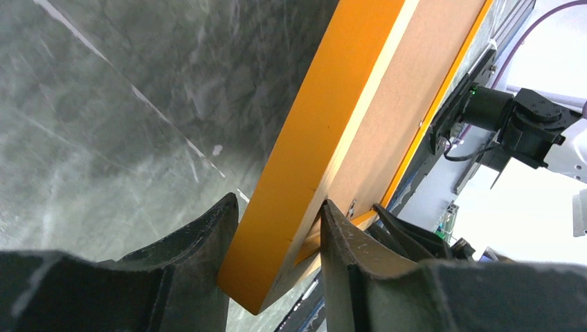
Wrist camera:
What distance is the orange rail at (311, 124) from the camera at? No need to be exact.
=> 9 centimetres
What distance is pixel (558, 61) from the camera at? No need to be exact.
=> 63 centimetres
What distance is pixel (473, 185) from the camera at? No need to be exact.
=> 103 centimetres
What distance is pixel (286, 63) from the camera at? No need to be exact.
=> 19 centimetres
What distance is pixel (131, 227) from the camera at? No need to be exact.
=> 16 centimetres
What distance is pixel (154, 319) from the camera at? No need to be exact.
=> 6 centimetres
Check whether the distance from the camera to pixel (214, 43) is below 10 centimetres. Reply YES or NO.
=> NO
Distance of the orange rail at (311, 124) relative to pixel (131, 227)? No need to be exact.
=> 12 centimetres
